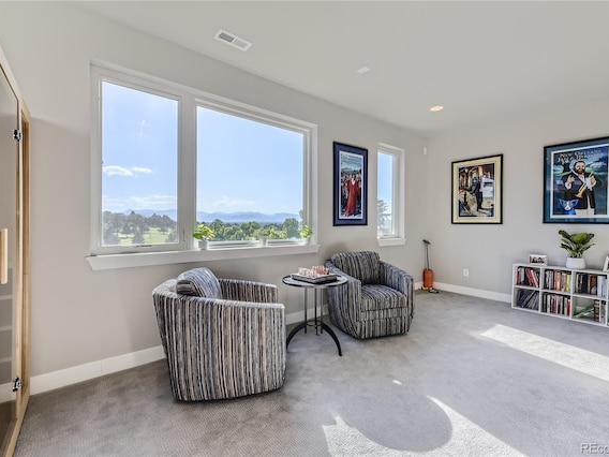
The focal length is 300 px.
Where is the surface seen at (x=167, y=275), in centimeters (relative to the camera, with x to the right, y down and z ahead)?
(-117, 40, 258)

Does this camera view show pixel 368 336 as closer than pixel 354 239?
Yes

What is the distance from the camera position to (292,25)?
7.66 ft

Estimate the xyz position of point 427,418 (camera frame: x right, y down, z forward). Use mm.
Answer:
(730, 1131, 1781)

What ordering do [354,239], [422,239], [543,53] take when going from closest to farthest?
[543,53] < [354,239] < [422,239]

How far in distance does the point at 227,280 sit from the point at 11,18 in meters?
2.30

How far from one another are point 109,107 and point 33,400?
213 centimetres

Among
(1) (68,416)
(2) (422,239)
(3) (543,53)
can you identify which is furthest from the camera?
(2) (422,239)

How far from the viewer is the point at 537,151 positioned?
413cm

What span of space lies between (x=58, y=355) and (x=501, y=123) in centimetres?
575

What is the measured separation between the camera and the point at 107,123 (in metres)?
2.39

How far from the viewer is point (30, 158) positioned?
6.60 feet

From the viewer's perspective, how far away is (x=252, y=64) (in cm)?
293

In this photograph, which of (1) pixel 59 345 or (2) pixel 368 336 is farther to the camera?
(2) pixel 368 336

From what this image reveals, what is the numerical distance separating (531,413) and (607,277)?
2.65m

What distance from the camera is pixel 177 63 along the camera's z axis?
8.65 ft

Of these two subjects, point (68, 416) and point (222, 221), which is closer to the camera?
point (68, 416)

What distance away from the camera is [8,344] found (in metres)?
1.53

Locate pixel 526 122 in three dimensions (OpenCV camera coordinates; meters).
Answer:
(3.14, -1.49, 4.22)

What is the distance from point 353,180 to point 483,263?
2.51 m

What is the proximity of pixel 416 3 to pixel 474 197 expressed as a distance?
136 inches

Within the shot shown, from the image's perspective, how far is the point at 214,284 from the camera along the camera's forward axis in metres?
2.36

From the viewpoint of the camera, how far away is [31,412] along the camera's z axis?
6.02 ft
